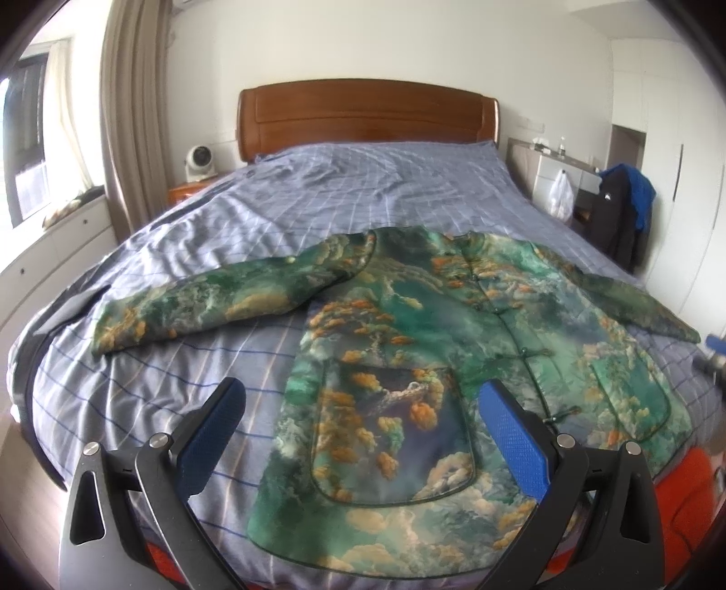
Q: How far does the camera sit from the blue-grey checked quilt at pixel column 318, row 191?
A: about 0.97 m
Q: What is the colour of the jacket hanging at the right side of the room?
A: Dark, with blue
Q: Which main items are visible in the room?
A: Bed, patterned garment, curtains, cabinets, window and gripper
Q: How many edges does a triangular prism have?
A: A triangular prism has nine edges.
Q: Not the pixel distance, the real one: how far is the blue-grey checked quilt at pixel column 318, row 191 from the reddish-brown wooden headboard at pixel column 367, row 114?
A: about 1.03 m
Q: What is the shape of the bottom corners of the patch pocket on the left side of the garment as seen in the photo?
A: The bottom corners of the pocket are rounded.
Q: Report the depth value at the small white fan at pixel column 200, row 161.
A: about 1.64 m
